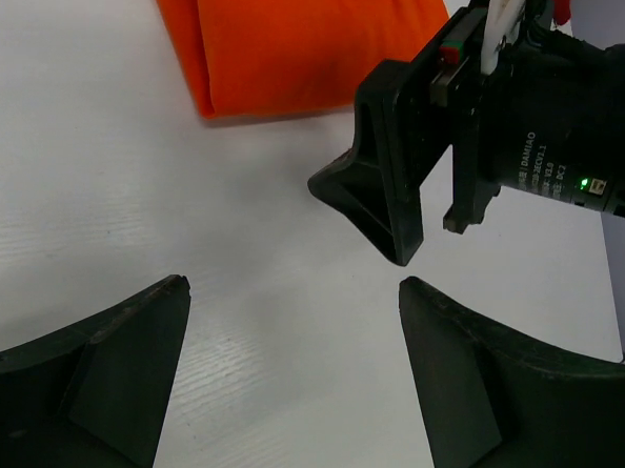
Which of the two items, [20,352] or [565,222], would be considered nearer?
[20,352]

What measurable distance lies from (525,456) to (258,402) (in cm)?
20.5

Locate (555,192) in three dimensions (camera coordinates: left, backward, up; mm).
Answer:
(-96, -162, 16)

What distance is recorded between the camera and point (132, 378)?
10.3 cm

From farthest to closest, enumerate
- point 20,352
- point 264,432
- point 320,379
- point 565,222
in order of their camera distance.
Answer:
point 565,222 → point 320,379 → point 264,432 → point 20,352

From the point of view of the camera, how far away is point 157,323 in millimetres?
120

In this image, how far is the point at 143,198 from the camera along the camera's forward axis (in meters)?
0.22

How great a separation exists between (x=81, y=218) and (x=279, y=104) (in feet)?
0.41

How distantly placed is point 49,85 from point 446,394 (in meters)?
0.22

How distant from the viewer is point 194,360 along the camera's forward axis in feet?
0.75

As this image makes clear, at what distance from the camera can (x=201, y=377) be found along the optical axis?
23.0 centimetres

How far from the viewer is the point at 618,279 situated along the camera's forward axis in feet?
2.10

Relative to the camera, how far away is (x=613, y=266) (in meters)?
0.64

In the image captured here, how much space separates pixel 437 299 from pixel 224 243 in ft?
0.51

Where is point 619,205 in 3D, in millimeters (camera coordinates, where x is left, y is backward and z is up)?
(-112, -149, 10)

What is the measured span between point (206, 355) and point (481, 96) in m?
0.19

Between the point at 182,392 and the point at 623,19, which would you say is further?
the point at 623,19

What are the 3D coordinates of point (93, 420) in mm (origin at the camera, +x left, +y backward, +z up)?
(46, -85, -39)

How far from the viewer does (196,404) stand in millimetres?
226

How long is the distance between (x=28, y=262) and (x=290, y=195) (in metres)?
0.15

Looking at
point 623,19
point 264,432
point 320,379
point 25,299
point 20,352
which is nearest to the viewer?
point 20,352

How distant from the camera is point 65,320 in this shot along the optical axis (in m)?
0.19

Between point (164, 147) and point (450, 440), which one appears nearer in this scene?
point (450, 440)
